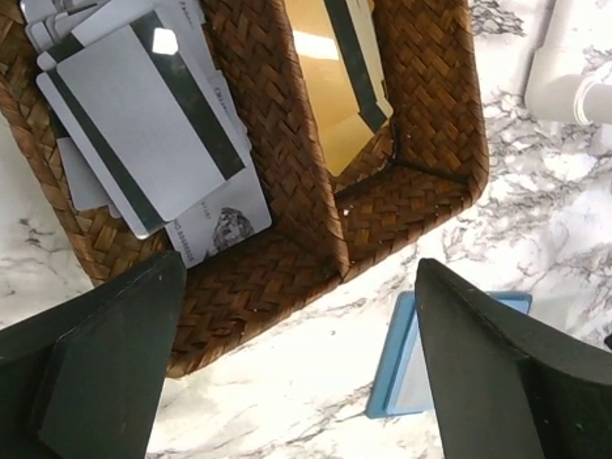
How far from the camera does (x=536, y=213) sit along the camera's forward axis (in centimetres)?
43.0

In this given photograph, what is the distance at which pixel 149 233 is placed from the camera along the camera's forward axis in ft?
0.81

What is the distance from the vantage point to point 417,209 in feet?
0.88

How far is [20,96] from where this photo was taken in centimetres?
21.3

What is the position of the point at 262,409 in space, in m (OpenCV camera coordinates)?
(-0.029, 0.118, 0.341)

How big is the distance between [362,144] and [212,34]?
0.345 feet

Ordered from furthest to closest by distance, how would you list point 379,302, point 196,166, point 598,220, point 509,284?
point 598,220, point 509,284, point 379,302, point 196,166

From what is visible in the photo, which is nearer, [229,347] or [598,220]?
[229,347]

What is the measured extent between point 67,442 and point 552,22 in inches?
15.33

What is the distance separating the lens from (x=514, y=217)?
416mm

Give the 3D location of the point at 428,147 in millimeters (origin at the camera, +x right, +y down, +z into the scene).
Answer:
(70, -47, 291)

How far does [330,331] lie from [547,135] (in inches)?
9.33

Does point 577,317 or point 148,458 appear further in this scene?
point 577,317

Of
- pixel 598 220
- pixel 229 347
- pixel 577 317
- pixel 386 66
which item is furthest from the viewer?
pixel 577 317

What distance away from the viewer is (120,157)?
9.09 inches

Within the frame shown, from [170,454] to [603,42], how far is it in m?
0.45

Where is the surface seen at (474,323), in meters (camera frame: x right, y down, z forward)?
(0.031, 0.017, 0.095)

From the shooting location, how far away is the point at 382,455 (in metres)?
0.42

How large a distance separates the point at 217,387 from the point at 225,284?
9.4 cm

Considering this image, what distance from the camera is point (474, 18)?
1.080 ft

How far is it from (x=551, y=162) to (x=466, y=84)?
0.22m

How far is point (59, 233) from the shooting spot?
241 mm

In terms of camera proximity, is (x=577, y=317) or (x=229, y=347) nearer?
(x=229, y=347)
